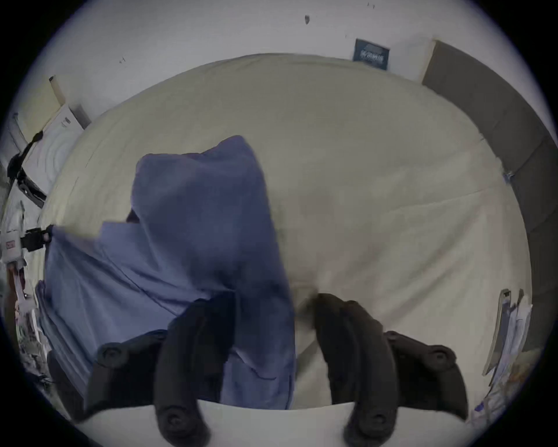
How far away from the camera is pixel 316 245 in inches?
4.32

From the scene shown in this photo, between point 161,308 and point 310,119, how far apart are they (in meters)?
0.236

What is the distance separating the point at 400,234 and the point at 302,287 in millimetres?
89

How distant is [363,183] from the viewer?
12.8 cm

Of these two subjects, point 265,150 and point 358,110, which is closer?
point 265,150

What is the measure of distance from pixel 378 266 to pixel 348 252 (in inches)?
1.02

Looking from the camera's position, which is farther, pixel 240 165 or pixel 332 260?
pixel 240 165

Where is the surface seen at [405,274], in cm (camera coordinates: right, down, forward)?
(9.6, 3.8, 9.8)

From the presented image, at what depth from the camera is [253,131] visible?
0.520 feet

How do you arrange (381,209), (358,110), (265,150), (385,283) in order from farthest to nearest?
(358,110)
(265,150)
(381,209)
(385,283)

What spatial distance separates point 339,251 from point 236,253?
70mm

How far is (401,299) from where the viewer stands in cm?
9.1

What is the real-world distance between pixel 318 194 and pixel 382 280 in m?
0.081

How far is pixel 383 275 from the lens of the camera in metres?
0.099

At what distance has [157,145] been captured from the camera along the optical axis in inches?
6.55

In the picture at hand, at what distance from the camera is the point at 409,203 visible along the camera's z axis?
0.391ft

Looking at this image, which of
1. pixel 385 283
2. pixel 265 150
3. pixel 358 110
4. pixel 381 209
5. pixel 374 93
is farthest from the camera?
pixel 374 93

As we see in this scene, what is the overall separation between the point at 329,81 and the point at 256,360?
1.327 feet

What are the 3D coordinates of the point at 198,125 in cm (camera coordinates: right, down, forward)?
(-10.5, -12.8, 17.4)

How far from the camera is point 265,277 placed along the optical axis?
0.344ft

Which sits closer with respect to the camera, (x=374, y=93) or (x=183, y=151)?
(x=183, y=151)

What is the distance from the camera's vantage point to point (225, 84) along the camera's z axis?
244mm

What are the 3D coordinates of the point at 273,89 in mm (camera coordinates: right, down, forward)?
(-9, -219, 211)
